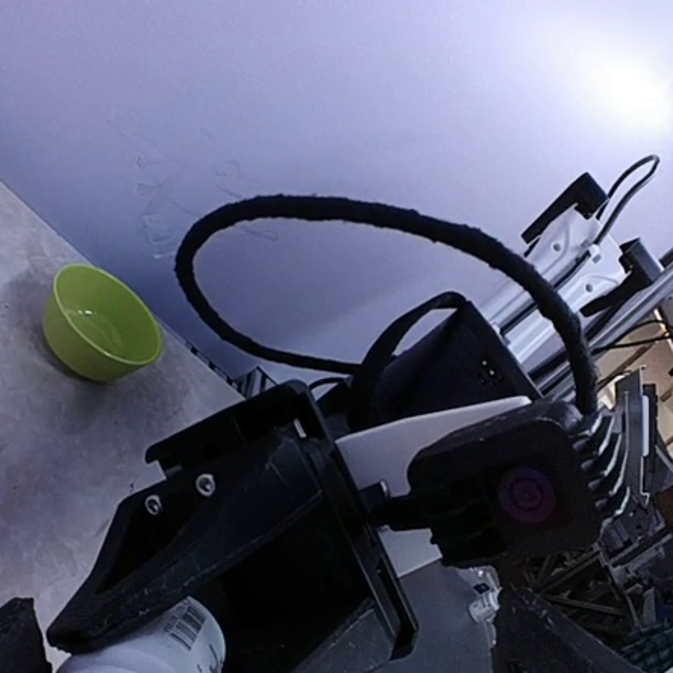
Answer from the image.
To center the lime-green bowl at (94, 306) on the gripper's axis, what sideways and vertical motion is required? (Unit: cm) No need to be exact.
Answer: left 15; down 7
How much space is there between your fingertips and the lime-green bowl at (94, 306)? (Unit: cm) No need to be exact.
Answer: 43
